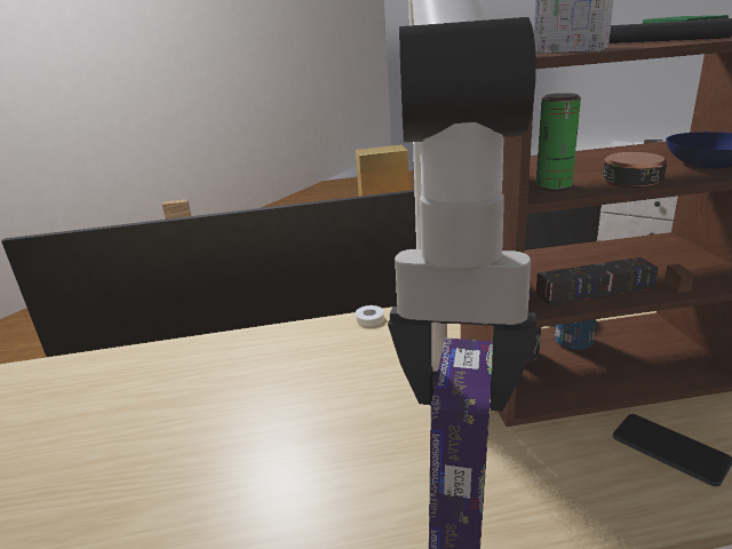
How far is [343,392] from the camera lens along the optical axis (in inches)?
40.92

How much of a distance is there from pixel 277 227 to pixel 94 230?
492mm

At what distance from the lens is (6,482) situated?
2.914 ft

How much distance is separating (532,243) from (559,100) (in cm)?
101.1

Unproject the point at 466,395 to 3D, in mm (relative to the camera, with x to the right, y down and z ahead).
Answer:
(72, 86, 384)

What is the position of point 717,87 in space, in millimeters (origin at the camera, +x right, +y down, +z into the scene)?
(622, -331, 949)

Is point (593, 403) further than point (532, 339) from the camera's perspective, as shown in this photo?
Yes

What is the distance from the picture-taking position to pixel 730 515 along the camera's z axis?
0.74 m

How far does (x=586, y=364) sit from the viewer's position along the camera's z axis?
1046 millimetres

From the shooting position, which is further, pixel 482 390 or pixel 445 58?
pixel 482 390

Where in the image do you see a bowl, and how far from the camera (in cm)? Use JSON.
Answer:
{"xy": [702, 154], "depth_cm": 81.9}

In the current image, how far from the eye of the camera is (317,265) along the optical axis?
1616 millimetres

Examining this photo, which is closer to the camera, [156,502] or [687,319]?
[156,502]

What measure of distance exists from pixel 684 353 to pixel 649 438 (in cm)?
27.6

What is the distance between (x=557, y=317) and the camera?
2.769ft

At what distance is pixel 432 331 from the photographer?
98.6cm

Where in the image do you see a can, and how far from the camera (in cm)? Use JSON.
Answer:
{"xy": [634, 169], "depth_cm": 77.5}

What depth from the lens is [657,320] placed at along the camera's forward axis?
1.17m

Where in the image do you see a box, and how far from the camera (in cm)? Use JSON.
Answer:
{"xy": [596, 280], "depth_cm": 87.4}

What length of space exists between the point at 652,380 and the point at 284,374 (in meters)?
0.71
